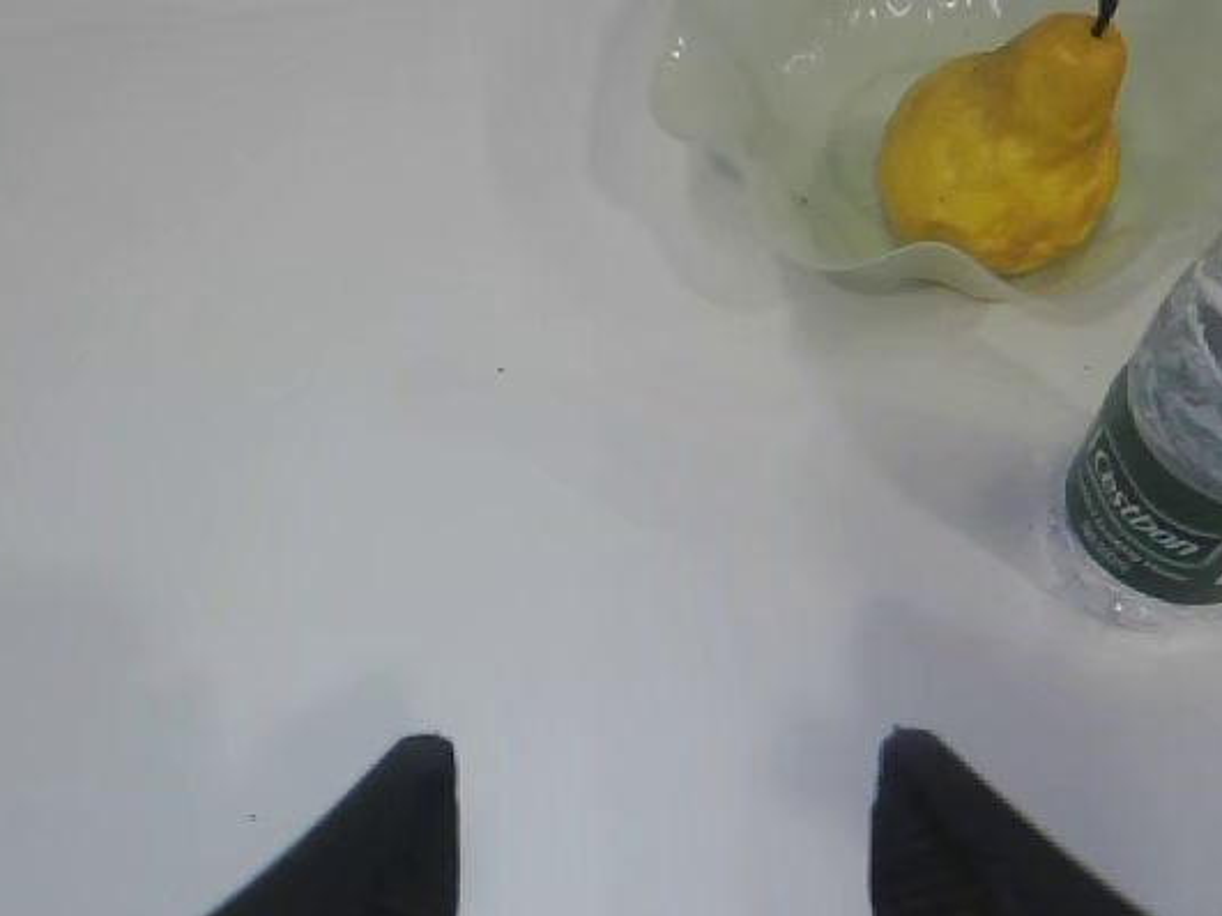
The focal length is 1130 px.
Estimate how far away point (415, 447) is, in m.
0.373
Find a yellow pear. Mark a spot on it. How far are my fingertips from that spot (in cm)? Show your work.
Where the fingertips would meet: pixel (665, 813), depth ≈ 12.0 cm
Yellow pear: pixel (997, 162), depth ≈ 33.7 cm
Forward = object depth - fingertip depth = 33.7 - 12.0 = 21.7 cm
Right of the fingertips ≈ 10.2 cm
Down from the fingertips ≈ -13.6 cm
Distance = √(forward² + right² + down²) = √(21.7² + 10.2² + (-13.6)²) = 27.6 cm
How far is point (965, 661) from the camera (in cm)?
32.7
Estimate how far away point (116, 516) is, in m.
0.369
